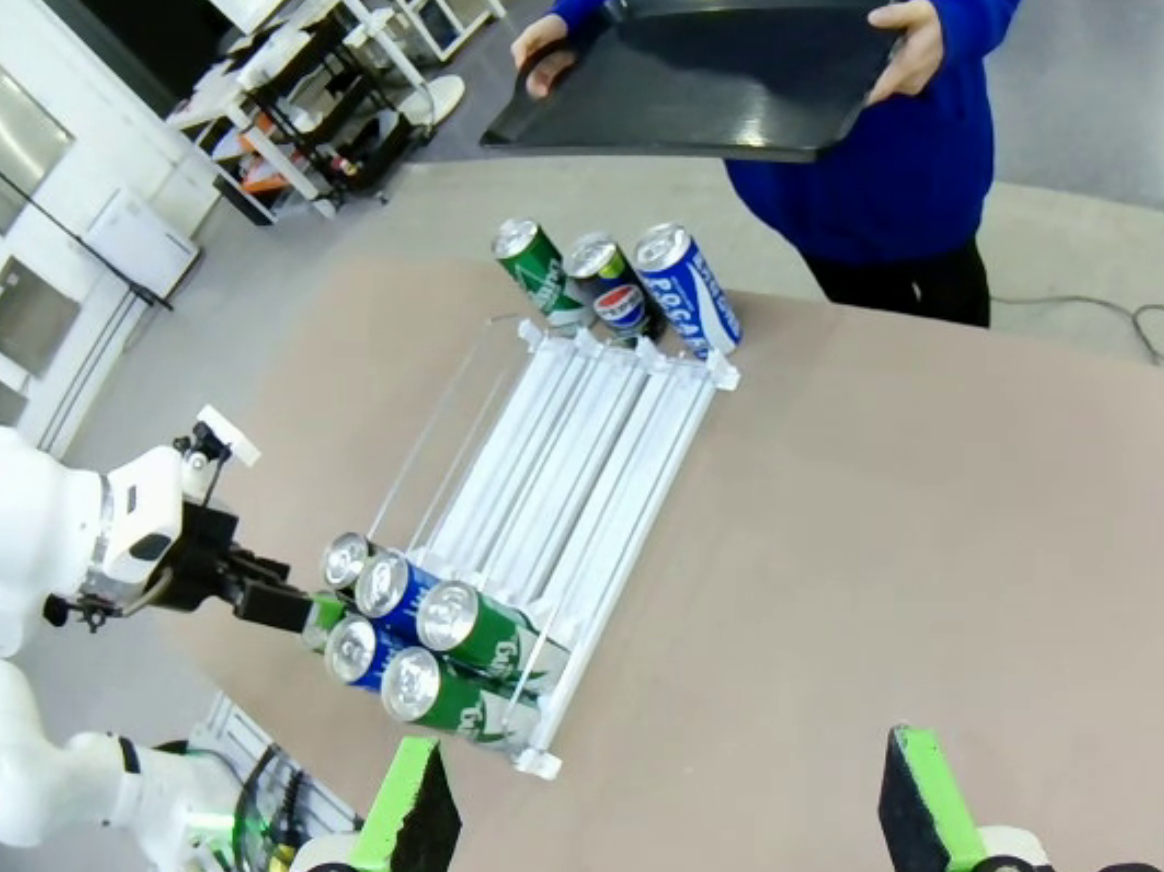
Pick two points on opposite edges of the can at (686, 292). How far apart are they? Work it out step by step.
Actual span ≈ 5.0 cm
Opposite edges: (663, 306), (714, 276)
Apparent span = √((714 - 663)² + (306 - 276)²) = 59 px
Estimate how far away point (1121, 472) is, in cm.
53.2
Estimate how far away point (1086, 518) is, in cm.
53.0
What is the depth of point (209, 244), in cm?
329.0
